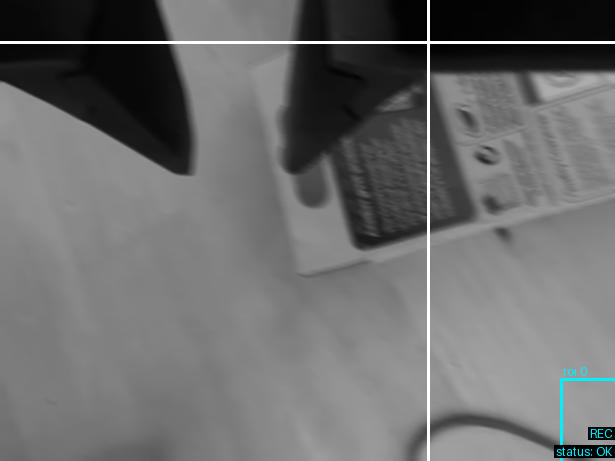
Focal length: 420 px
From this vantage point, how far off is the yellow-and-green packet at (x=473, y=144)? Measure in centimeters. 12.1 centimetres.
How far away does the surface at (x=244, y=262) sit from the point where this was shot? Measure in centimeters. 13.8 centimetres.
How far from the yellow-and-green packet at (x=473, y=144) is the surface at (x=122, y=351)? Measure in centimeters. 13.3 centimetres.
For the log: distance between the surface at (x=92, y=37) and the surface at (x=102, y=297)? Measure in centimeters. 11.3 centimetres.
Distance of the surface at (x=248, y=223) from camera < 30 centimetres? Yep.
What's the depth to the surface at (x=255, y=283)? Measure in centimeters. 13.7 centimetres.
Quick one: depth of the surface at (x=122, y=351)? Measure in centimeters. 14.2 centimetres.
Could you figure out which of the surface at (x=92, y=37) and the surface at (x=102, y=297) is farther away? The surface at (x=102, y=297).
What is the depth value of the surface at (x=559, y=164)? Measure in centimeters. 11.7 centimetres.
